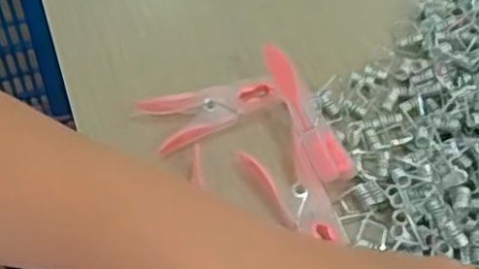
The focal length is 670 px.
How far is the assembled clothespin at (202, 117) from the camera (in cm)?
37.1
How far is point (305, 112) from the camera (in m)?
0.345
